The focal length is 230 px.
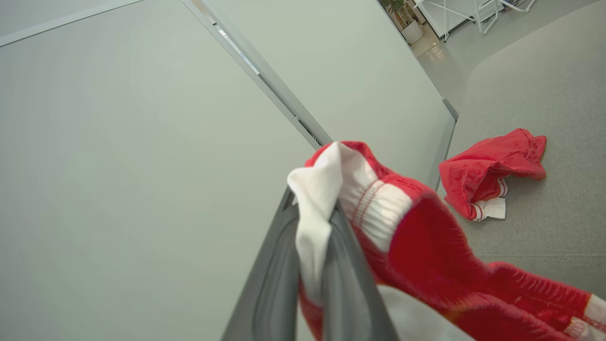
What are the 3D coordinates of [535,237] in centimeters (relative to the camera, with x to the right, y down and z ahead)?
(40.3, 13.2, 37.9)

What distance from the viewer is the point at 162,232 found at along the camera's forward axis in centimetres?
44.7

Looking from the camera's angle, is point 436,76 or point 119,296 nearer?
point 119,296

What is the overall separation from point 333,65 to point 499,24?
107.46 inches

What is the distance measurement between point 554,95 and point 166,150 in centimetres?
93.5

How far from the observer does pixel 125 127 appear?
1.478ft

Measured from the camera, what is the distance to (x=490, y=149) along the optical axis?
1.510 feet

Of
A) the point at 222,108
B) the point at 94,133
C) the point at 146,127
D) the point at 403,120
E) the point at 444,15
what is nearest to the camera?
the point at 94,133

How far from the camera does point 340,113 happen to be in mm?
845

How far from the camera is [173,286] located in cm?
43.7

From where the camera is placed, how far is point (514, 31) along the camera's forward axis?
2060mm

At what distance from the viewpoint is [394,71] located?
1148mm

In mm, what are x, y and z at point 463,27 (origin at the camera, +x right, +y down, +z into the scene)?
(2188, -1852, 3035)

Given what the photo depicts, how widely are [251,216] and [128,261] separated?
0.834ft

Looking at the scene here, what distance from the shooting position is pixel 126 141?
446mm

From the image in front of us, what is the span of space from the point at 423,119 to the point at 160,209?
1.204 metres

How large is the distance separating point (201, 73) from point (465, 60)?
2.728 m

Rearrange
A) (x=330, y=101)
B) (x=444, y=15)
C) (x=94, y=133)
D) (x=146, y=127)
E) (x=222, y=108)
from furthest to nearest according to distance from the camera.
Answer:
(x=444, y=15) → (x=330, y=101) → (x=222, y=108) → (x=146, y=127) → (x=94, y=133)

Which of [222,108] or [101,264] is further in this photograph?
[222,108]

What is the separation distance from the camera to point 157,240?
17.26 inches

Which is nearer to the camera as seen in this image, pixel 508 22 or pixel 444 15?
pixel 508 22

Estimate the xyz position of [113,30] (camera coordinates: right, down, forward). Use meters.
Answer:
(-0.422, -0.294, 0.484)

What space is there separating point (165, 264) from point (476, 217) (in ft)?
2.041
